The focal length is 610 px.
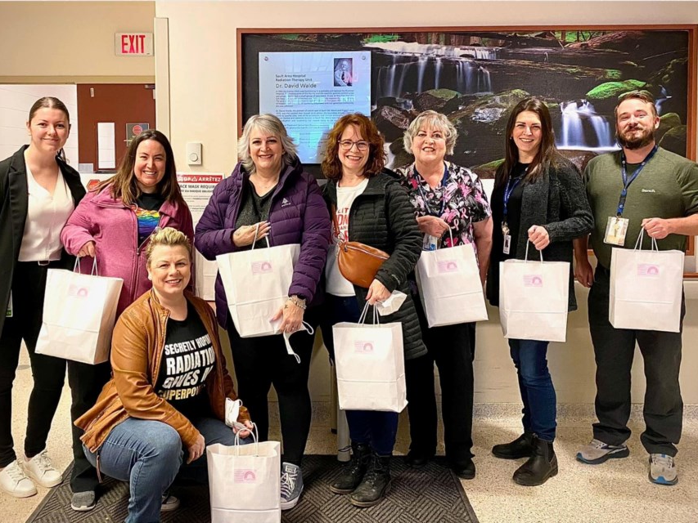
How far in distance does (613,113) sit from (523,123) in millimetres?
899

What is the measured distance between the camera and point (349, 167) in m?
2.30

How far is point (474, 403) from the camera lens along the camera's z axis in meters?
3.22

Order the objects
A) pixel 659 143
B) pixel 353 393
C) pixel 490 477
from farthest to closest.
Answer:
1. pixel 659 143
2. pixel 490 477
3. pixel 353 393

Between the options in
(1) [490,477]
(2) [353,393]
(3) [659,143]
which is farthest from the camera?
(3) [659,143]

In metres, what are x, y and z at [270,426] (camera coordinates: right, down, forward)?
(-0.41, 0.86, 3.17)

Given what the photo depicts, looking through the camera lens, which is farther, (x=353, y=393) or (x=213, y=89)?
(x=213, y=89)

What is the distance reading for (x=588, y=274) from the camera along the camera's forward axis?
9.29 feet

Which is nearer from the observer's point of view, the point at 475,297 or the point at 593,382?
the point at 475,297

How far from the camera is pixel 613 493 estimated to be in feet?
8.11

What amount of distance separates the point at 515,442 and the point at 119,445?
1757 mm

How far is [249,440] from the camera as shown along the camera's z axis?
7.25ft

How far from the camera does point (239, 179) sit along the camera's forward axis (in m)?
2.33

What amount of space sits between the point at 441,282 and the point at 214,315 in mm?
879

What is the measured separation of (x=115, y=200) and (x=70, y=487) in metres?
1.17

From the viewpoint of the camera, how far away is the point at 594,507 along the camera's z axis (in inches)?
93.1

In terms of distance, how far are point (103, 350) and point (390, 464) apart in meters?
1.31

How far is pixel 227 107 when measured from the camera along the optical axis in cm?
302

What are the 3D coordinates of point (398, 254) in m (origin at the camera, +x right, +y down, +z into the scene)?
(0.18, -0.03, 2.24)

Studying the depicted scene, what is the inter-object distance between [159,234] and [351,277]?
69 centimetres

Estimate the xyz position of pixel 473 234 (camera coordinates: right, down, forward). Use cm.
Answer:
(52, -11, 254)

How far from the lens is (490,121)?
3.05 m

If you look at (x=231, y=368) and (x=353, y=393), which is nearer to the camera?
(x=353, y=393)
